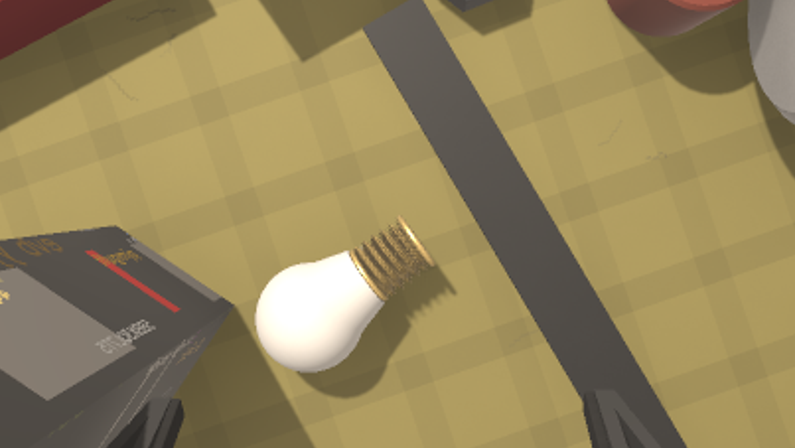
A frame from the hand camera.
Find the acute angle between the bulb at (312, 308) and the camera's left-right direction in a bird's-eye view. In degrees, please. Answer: 36
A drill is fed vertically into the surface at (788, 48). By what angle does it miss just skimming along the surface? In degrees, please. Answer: 0
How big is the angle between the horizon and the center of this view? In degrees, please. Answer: 87
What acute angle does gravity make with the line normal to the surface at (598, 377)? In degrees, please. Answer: 0
